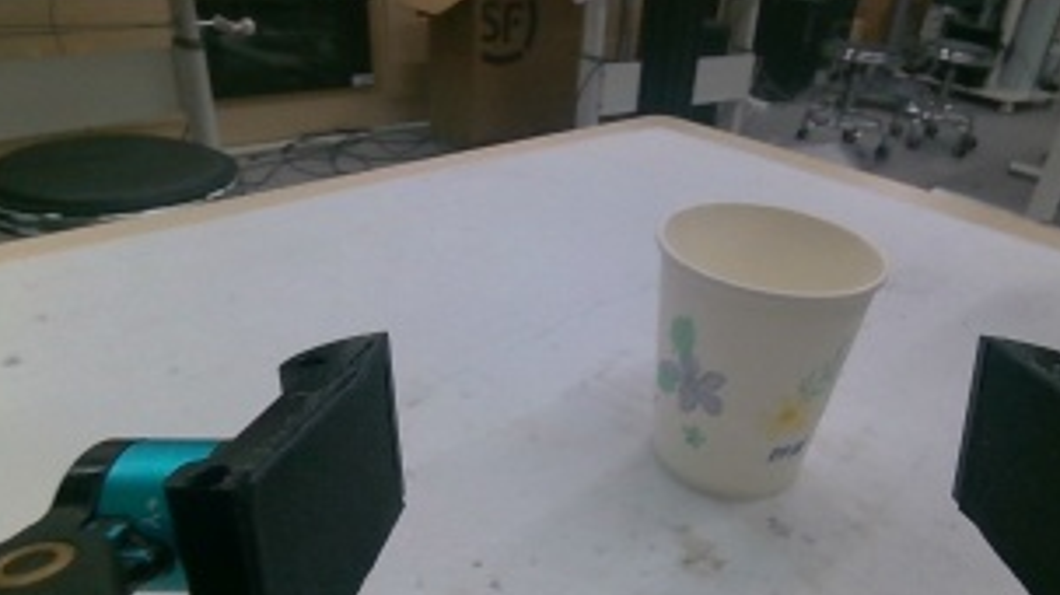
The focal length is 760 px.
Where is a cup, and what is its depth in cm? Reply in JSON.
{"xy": [774, 257], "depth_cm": 26.0}
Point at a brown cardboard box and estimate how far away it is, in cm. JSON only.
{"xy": [505, 15], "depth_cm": 247.2}
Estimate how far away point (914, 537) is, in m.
0.25
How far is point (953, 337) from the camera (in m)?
0.38
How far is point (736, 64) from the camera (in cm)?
261.6
